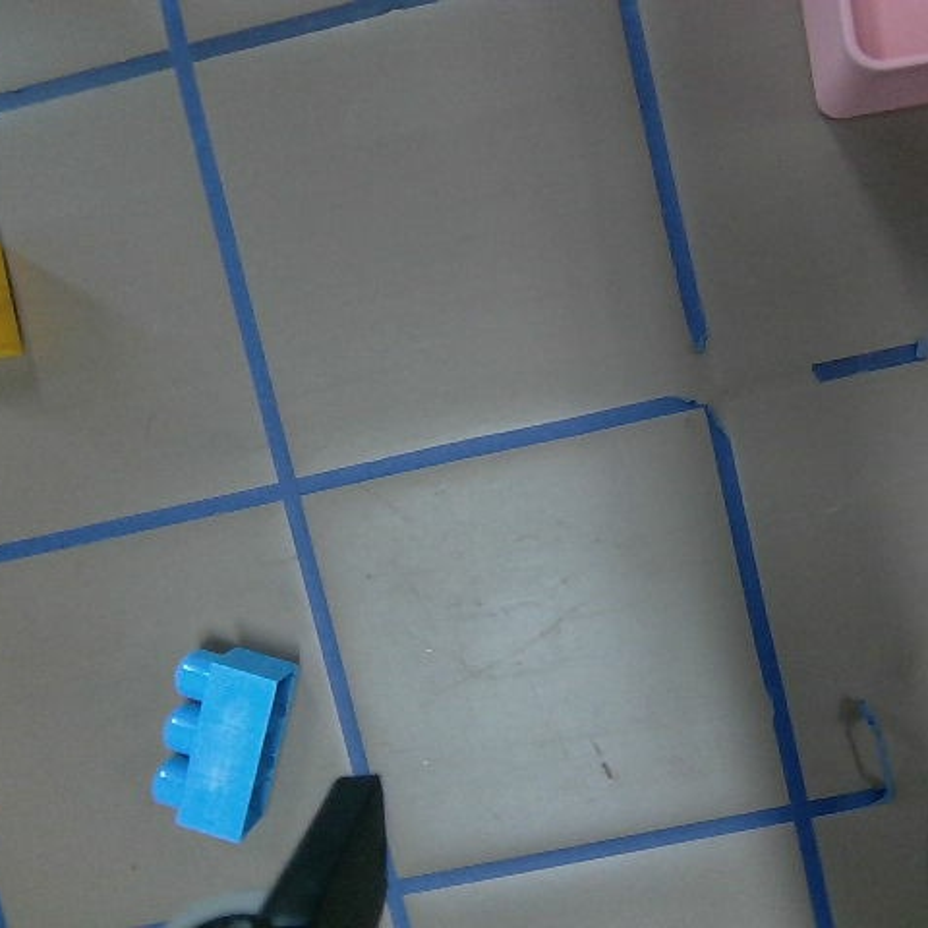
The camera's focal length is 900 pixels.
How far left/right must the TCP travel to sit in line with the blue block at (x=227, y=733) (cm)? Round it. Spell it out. Left twenty-one centimetres.
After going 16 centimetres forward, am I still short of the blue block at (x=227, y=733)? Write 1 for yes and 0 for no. 1
